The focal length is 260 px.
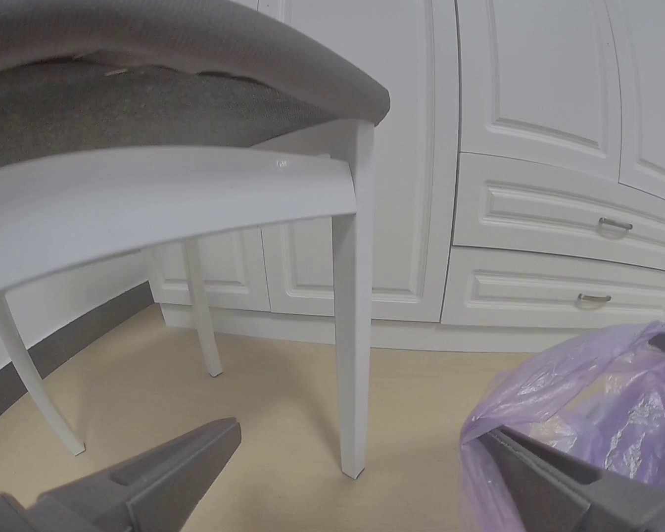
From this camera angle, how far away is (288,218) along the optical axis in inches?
5.50

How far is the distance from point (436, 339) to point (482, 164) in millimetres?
393

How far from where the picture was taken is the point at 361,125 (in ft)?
0.563

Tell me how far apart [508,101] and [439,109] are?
0.465 feet

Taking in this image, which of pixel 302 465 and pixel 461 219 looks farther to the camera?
pixel 461 219

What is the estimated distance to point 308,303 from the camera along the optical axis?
0.582 m

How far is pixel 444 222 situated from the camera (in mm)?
474

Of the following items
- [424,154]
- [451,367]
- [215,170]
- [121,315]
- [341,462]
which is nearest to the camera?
[215,170]

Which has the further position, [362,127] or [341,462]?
[341,462]

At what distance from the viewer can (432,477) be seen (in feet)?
0.872

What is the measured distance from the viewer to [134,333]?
667mm

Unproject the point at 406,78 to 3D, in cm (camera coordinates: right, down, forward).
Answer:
(13.1, -35.2, 41.3)

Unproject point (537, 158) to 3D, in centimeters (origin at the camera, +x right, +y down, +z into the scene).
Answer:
(39.4, -22.4, 39.7)

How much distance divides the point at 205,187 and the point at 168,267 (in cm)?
67.0

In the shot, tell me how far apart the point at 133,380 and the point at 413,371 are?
2.104 ft

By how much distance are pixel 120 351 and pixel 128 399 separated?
0.235 metres

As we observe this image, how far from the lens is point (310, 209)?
5.97 inches

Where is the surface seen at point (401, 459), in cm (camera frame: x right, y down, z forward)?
(9.9, 28.2, 30.3)

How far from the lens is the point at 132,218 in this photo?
0.077 meters

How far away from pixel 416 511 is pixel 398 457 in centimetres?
9.1

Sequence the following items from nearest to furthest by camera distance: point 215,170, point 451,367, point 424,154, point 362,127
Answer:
1. point 215,170
2. point 362,127
3. point 424,154
4. point 451,367

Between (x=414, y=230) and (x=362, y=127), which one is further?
(x=414, y=230)

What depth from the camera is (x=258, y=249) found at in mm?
570
